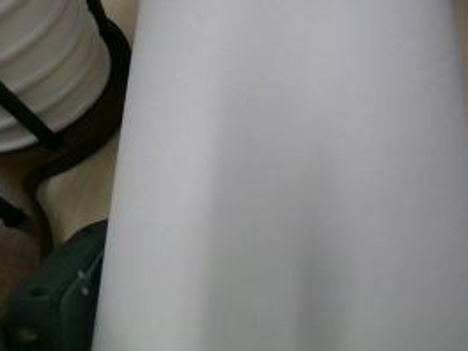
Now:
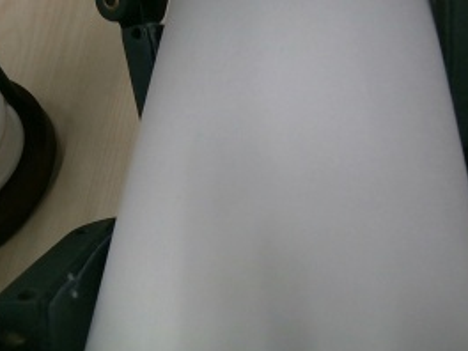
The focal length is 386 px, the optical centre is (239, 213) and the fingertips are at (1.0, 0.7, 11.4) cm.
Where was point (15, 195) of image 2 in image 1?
[98, 119]
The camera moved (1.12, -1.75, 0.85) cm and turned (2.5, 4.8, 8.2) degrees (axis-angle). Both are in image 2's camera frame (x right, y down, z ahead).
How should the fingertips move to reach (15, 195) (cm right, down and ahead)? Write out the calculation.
Match in image 1: (98, 119)
Lens distortion: small
Corrected for the turn = (98, 119) rotated by (-2.5, -4.8, -8.2) degrees = (50, 157)
Shift in y = 157 - 195 = -38 px
Pixels from centre = 157 - 213 = -56 px
Depth = (focal length * move down - pixels from centre * move ahead) / shift = (386 * (-1.75) - (-56) * 0.85) / (-38) = (-675.5 - (-47.6)) / (-38) = -627.9 / (-38) = 16.5 cm
Right of the camera = (x - centre x) * depth / focal length = (15 - 239) * 16.5 / 386 = -9.6 cm
Down from the camera = (y - centre y) * depth / focal length = (195 - 213) * 16.5 / 386 = -0.8 cm
From the fingertips = (right, down, depth) - fingertips = (-9.6, -0.8, 16.5) - (1.0, 0.7, 11.4) = (-10.6, -1.5, 5.1) cm
Would the fingertips close on that exact spot? no
